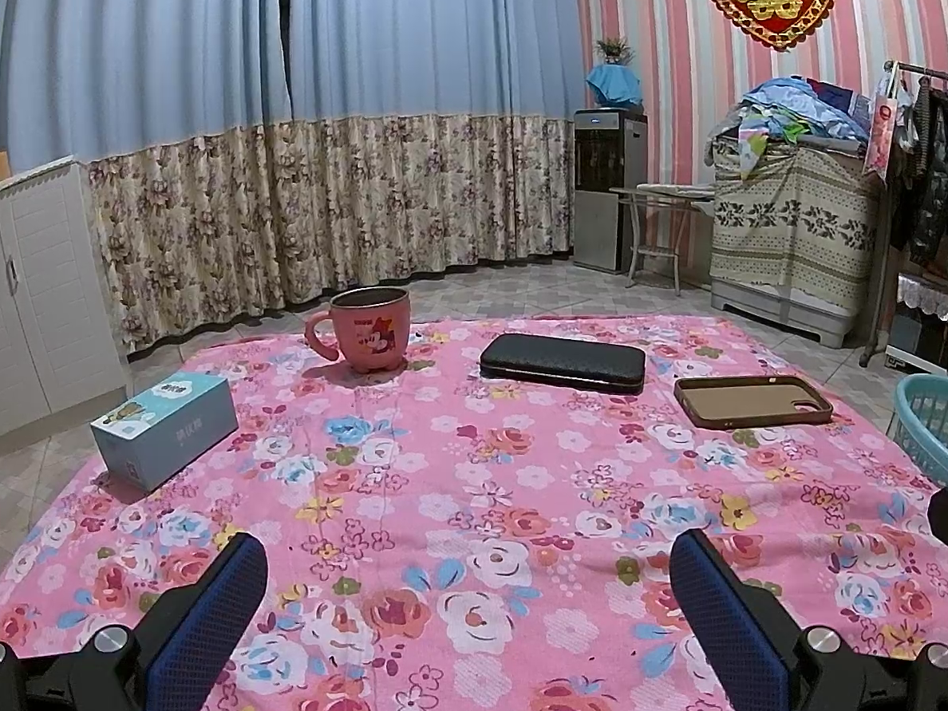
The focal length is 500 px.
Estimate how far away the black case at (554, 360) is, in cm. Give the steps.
Actual size ≈ 15.2 cm
Opposite edges: (484, 352), (644, 372)
Size in pixels = √((644 − 484)² + (372 − 352)²) = 161 px
Depth = focal length × actual size / size in pixels = 500 × 15.2 / 161 = 47.2 cm
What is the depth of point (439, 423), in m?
0.388
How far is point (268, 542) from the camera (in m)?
0.269
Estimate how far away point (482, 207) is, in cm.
280.1
